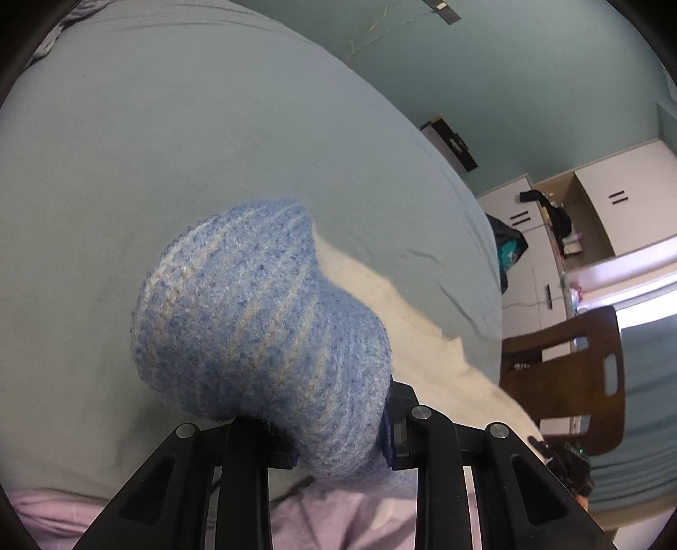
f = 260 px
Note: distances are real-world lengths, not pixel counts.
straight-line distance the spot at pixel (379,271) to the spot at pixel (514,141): 1.902 metres.
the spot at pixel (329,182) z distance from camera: 0.349 metres.
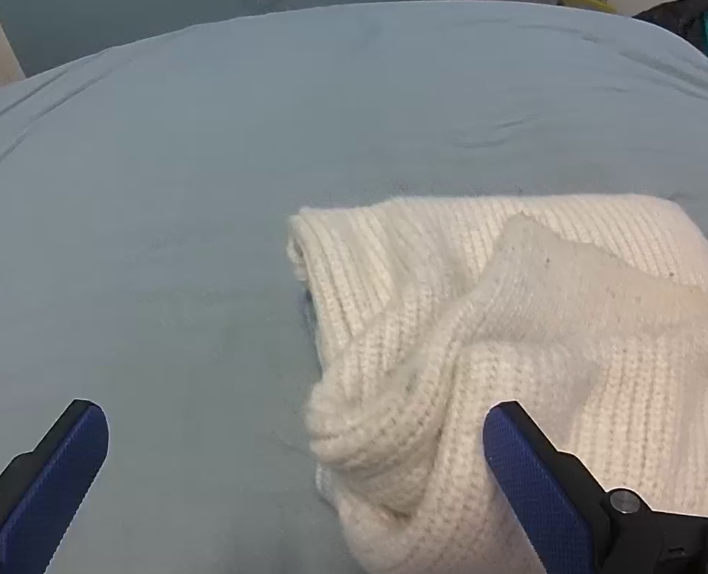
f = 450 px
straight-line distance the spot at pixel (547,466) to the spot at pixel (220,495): 0.220 metres.
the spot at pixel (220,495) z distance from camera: 0.242 metres.
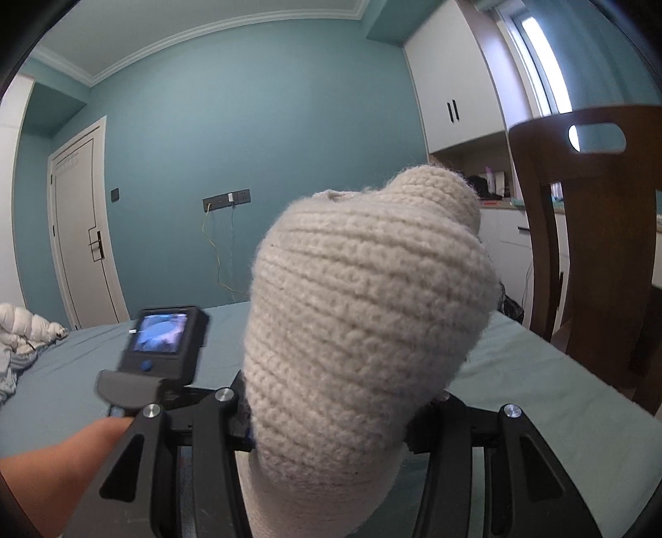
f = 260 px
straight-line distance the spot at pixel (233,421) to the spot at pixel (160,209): 1.857 metres.
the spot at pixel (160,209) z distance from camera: 1.410 metres.
